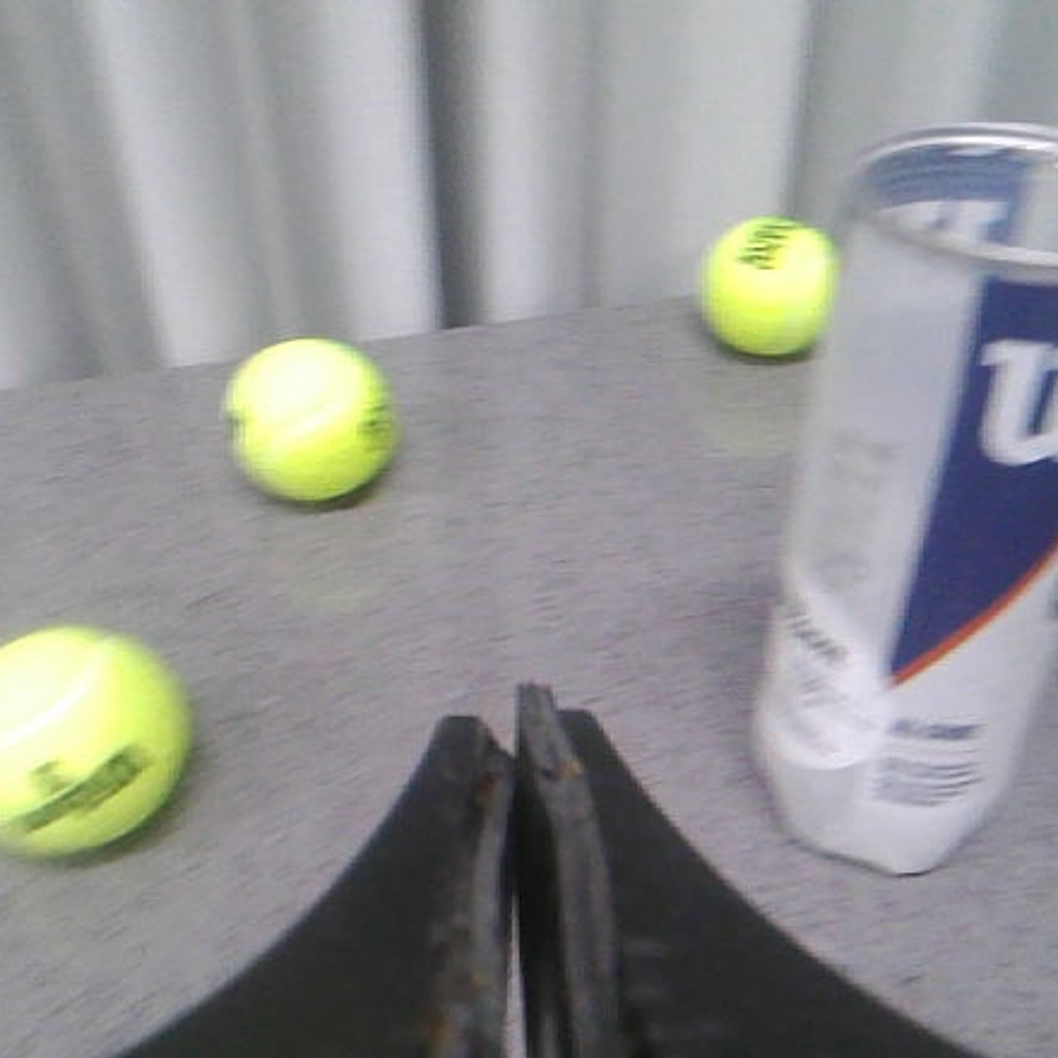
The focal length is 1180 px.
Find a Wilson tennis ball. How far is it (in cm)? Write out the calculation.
Location: (765, 277)
Edge pixels: (768, 217), (768, 354)
Size in the image = 354 - 217 = 137 px
True size ~ 6.5 cm
Distance = focal length * true size / size in the image = 1180 * 6.5 / 137 = 56.0 cm
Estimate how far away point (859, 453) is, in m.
0.27
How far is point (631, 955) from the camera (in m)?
0.07
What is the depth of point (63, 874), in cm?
36.3
